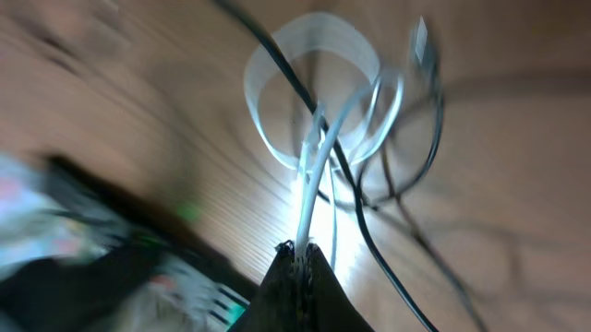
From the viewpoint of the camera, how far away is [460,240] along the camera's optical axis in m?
0.250

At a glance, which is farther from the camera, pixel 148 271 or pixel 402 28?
pixel 148 271

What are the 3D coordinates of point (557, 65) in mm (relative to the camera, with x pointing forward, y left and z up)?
(198, -177, 66)

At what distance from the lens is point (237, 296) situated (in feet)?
1.094

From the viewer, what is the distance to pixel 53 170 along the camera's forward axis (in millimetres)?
396

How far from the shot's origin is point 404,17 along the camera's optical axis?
0.729ft

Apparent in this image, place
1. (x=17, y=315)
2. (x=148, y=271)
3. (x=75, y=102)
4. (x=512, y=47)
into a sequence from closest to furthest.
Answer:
1. (x=512, y=47)
2. (x=17, y=315)
3. (x=148, y=271)
4. (x=75, y=102)

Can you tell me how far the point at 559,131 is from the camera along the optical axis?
0.207 m

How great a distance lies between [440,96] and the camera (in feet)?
0.747

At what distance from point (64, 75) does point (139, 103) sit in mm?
123

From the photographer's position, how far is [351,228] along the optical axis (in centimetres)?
28.4

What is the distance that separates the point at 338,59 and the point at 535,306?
0.259 m

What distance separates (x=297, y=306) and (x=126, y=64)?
1.151 feet

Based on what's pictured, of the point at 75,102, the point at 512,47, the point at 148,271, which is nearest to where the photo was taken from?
the point at 512,47

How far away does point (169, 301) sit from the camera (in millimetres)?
349

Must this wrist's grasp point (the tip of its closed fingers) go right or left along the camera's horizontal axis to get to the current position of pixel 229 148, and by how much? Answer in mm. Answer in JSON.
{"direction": "left", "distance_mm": 65}

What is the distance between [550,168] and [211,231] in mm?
322

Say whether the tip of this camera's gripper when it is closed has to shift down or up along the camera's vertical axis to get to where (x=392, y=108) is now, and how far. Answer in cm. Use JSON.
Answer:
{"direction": "up", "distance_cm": 8.0}

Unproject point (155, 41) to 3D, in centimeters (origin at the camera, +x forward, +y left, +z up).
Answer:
(30.7, 14.1, 12.6)

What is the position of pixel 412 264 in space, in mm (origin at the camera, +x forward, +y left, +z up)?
(271, -109, -91)

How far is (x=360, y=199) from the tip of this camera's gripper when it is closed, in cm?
18.8

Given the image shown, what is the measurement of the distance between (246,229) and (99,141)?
22.3 cm

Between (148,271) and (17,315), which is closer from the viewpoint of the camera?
(17,315)

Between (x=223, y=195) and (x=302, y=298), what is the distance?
0.892ft

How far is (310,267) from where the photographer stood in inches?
3.26

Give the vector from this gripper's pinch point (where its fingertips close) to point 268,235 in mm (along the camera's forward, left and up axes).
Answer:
(226, 26, -41)

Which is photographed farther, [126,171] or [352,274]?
[126,171]
